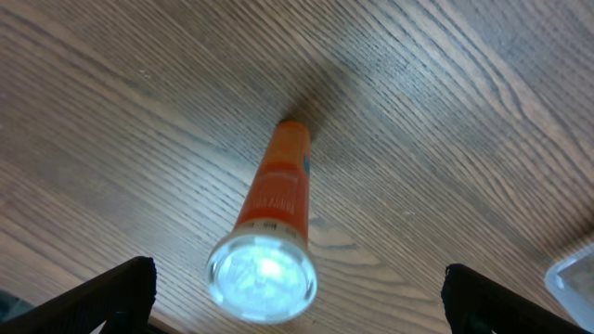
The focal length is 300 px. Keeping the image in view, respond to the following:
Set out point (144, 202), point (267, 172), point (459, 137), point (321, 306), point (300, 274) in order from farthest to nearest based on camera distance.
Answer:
point (321, 306), point (144, 202), point (459, 137), point (267, 172), point (300, 274)

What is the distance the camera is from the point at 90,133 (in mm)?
218

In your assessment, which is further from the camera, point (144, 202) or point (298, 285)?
point (144, 202)

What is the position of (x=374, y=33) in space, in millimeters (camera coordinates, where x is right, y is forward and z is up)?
(46, 182, 81)

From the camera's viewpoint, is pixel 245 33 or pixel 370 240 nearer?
pixel 245 33

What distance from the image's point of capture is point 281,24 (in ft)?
0.60

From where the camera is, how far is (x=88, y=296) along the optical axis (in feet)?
0.22

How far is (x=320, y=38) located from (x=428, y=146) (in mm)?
103

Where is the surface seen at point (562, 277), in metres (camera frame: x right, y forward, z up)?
(0.216, 0.244, -0.090)

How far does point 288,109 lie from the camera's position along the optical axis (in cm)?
20.4

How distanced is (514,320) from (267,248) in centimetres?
6.0

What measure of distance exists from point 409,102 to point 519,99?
70 mm

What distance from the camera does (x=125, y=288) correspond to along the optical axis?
80mm

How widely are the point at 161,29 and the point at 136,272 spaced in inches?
6.30

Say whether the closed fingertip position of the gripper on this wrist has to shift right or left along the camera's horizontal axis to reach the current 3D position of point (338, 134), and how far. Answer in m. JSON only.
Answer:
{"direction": "right", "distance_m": 0.028}

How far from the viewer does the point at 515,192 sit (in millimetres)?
220

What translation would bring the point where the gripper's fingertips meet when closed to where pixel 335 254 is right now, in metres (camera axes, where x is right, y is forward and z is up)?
(0.032, 0.155, -0.038)

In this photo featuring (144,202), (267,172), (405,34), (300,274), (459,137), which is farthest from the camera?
(144,202)

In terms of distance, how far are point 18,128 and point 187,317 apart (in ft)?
0.70

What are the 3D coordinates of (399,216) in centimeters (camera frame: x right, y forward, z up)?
(7.8, 23.3, -3.8)

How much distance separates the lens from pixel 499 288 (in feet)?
0.24

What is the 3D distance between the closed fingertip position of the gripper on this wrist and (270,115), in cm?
13.2

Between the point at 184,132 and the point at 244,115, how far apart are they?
46mm

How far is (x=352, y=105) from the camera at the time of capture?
0.20 metres

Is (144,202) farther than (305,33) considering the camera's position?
Yes

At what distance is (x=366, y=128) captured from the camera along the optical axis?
206mm

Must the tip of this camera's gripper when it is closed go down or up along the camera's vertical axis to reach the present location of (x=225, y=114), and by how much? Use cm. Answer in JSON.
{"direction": "up", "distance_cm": 7.0}
